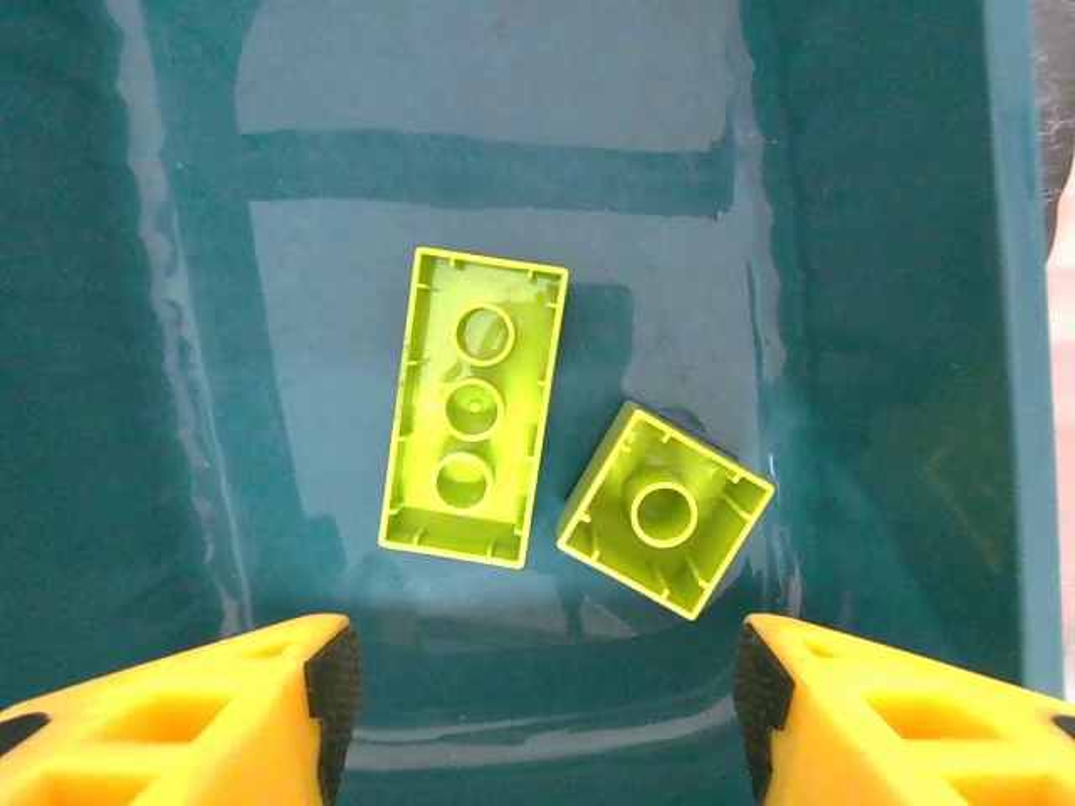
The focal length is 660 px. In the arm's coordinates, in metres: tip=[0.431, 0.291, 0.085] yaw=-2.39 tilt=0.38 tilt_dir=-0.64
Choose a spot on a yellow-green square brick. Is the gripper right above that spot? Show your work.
Yellow-green square brick: pixel (662, 511)
Going straight down, the gripper lands at: (559, 557)
Gap right in the image ≈ 0.020 m
Gap up in the image ≈ 0.008 m
Image right, in the arm's axes = (cos(yaw), sin(yaw)) = (cos(-2.39), sin(-2.39)) = (-0.731, -0.683)
Image up, in the arm's axes = (-sin(yaw), cos(yaw)) = (0.683, -0.731)
Move = gap right × image right + gap up × image up = 0.020 × (-0.731, -0.683) + 0.008 × (0.683, -0.731) = (-0.009, -0.020) m
Target = tip + move = (0.431, 0.291) + (-0.009, -0.020) = (0.422, 0.271) m
Distance to move = √((-0.009)² + (-0.020)²) = 0.022 m
Lined up (within 0.02 m)? 0.022 ≥ 0.02, so no
